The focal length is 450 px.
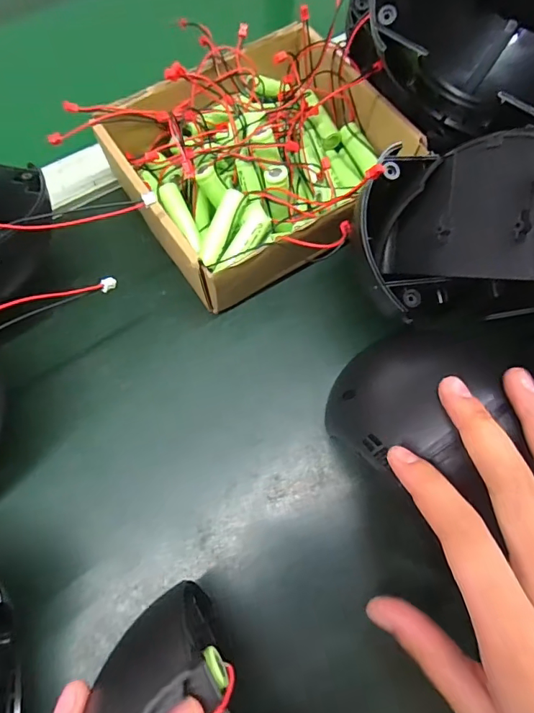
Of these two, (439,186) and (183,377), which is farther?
(183,377)

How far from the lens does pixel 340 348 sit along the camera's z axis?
0.272 metres

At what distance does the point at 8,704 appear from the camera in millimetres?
196

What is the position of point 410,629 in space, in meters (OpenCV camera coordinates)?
(0.059, 0.112, 0.185)

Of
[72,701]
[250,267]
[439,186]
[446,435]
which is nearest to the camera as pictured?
[72,701]

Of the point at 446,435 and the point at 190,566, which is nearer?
the point at 446,435

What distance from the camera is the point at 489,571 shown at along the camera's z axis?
0.159m

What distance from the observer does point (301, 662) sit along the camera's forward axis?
22.0 cm

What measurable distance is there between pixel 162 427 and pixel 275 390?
0.070 metres

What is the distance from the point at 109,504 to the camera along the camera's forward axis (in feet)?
0.804

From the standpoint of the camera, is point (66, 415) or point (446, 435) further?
point (66, 415)

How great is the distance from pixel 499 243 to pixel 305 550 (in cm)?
17.9

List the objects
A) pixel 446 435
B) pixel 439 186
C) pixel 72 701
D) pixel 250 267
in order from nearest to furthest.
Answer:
pixel 72 701 < pixel 446 435 < pixel 439 186 < pixel 250 267

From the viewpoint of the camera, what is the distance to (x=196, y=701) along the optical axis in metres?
0.146

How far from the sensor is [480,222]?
0.209 meters

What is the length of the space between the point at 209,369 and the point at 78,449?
8.5cm

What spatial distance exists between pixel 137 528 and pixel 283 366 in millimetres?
122

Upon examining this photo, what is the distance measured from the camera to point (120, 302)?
29.2 centimetres

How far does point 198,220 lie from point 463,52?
0.619 feet

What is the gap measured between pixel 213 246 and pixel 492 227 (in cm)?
15.0

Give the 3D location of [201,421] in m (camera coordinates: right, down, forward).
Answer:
(-0.038, 0.038, 0.264)

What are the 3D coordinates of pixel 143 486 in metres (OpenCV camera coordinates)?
(-0.068, 0.072, 0.250)

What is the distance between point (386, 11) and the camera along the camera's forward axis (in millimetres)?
225
